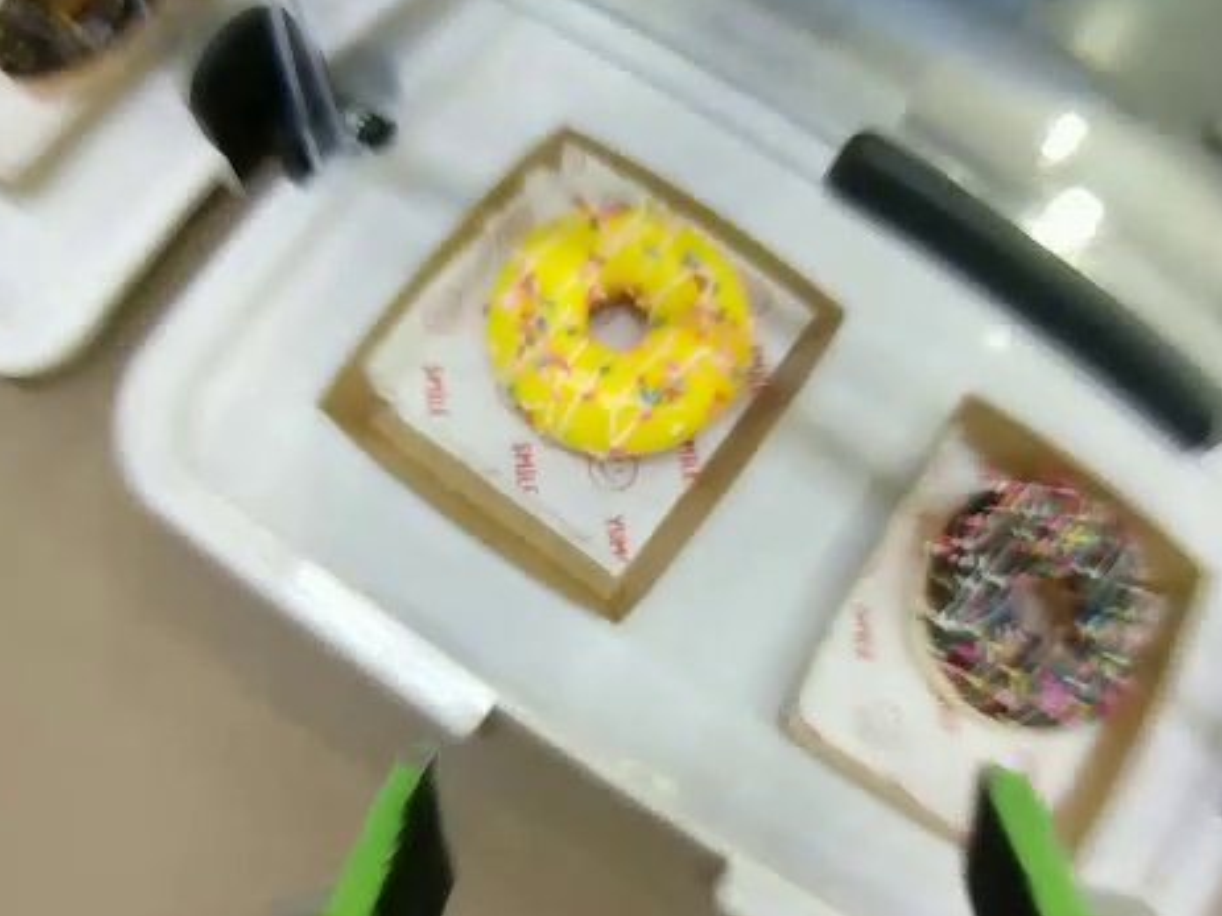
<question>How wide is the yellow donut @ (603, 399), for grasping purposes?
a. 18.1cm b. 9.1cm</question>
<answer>b</answer>
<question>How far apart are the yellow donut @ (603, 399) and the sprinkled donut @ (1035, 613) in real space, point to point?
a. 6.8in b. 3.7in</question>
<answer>a</answer>
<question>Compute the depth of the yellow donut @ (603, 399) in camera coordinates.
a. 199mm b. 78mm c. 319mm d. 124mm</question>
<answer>c</answer>
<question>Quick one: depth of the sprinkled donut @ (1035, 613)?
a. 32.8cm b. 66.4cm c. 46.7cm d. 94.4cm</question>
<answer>a</answer>
